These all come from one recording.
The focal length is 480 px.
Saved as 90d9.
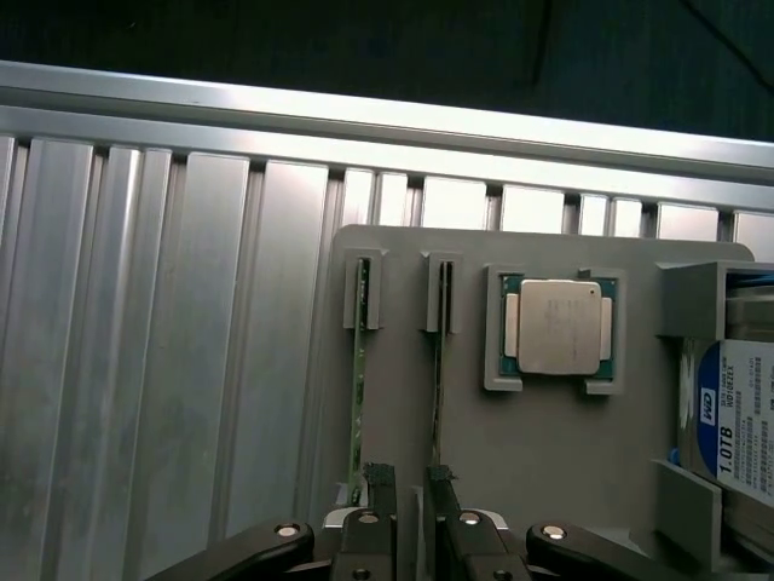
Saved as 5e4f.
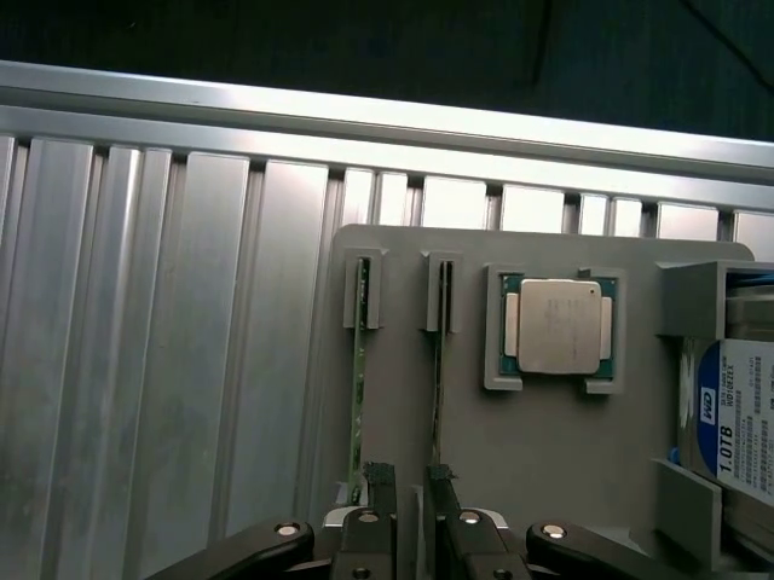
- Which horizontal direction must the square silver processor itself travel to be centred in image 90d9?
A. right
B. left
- B.
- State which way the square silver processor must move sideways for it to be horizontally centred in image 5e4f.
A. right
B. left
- B.
